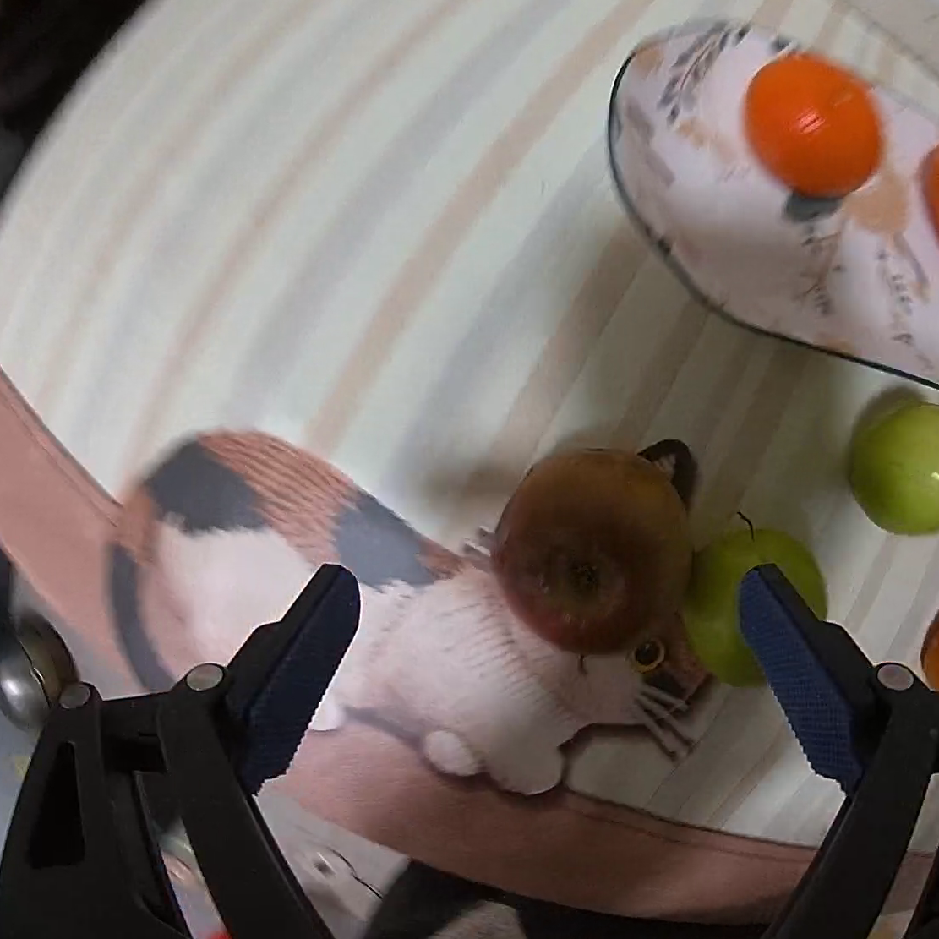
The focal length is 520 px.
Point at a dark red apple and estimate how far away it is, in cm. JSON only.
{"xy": [592, 557], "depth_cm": 13.5}
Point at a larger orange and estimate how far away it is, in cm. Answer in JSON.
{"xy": [812, 122], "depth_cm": 15.2}
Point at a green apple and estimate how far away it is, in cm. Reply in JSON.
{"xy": [915, 465], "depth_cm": 15.4}
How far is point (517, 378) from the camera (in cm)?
19.1
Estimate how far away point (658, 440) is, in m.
0.194
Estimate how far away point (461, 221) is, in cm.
19.2
